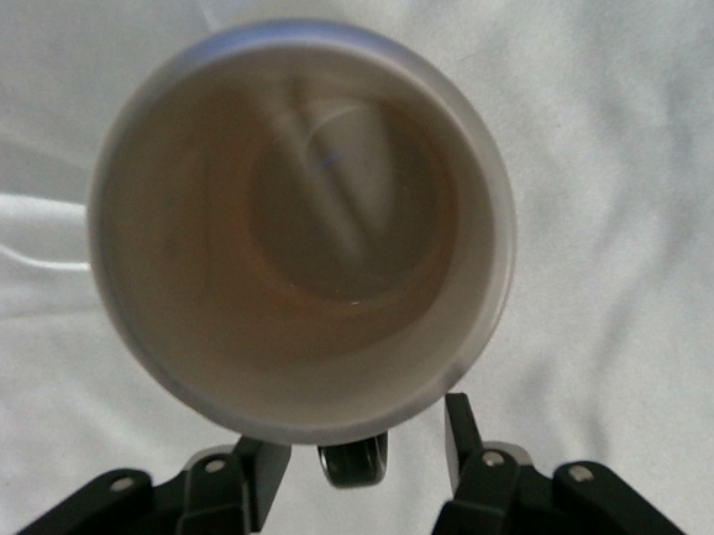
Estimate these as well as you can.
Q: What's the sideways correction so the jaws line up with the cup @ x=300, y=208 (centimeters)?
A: Left 2.5 centimeters
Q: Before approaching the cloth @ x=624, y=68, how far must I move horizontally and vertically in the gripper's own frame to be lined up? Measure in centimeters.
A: Right 9.5 centimeters, up 12.1 centimeters
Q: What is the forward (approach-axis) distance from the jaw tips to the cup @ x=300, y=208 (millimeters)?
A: 21 millimeters
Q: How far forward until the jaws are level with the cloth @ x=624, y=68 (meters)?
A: 0.025 meters
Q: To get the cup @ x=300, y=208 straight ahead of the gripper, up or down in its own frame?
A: Up
